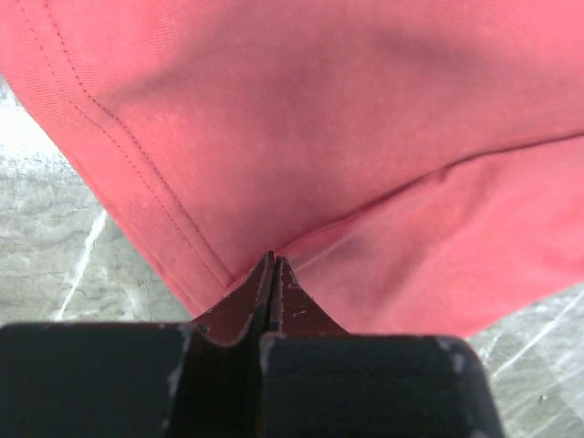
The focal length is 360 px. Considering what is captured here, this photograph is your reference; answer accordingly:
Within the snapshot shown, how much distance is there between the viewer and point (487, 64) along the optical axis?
13.5 centimetres

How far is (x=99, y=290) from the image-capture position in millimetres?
150

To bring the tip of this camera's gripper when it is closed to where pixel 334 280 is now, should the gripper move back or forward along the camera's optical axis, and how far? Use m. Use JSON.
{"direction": "forward", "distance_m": 0.026}

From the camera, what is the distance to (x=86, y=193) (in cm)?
13.0

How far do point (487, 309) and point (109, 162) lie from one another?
8.21 inches

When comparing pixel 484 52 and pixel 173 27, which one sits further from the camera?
pixel 484 52

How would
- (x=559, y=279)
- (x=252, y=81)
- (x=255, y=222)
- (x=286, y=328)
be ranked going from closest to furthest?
(x=286, y=328)
(x=252, y=81)
(x=255, y=222)
(x=559, y=279)

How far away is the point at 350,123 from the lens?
141 millimetres

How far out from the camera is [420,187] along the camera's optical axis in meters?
0.16

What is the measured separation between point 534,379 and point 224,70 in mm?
325

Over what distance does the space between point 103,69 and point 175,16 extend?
27 mm

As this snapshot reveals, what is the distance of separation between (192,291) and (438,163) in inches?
4.83

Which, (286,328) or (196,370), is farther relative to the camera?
(286,328)

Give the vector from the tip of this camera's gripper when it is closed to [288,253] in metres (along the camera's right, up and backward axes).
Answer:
(0.005, 0.003, -0.011)

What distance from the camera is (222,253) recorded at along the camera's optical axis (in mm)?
155

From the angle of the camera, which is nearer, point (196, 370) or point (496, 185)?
point (196, 370)

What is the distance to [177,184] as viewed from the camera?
136 mm

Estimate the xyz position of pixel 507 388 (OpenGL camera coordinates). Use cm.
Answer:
(17.2, -13.2, -27.9)

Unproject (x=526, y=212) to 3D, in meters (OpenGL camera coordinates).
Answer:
(0.120, 0.005, -0.180)

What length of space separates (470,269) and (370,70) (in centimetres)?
12.1

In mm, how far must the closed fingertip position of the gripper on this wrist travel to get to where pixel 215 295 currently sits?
35

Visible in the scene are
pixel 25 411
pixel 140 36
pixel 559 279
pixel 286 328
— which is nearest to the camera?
pixel 25 411

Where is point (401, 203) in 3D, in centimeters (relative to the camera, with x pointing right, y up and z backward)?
(5.0, 0.8, -16.0)

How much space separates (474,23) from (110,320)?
192 mm

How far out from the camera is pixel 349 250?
16.8 centimetres

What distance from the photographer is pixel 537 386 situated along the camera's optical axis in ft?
0.95

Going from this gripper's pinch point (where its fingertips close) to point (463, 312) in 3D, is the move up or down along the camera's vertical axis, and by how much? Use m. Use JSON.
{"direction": "down", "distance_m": 0.035}
